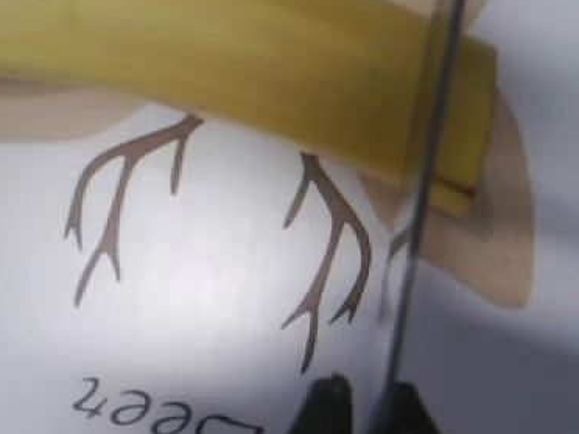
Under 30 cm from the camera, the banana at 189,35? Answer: yes
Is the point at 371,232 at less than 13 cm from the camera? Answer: no
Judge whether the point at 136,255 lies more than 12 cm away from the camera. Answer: yes
